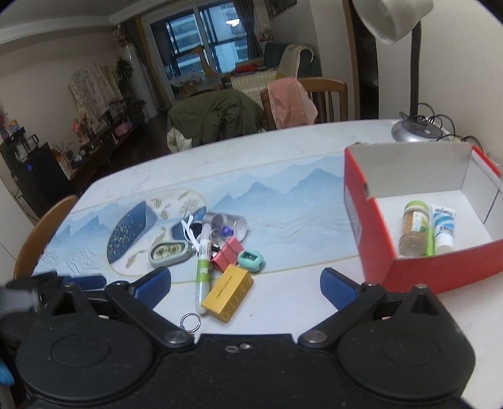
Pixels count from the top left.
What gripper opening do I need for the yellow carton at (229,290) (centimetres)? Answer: 4.1 cm
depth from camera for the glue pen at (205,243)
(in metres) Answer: Looks like 0.350 m.
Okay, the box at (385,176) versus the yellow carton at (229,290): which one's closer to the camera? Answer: The yellow carton is in front.
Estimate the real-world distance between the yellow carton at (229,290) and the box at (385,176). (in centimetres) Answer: My estimate is 30.8 cm.
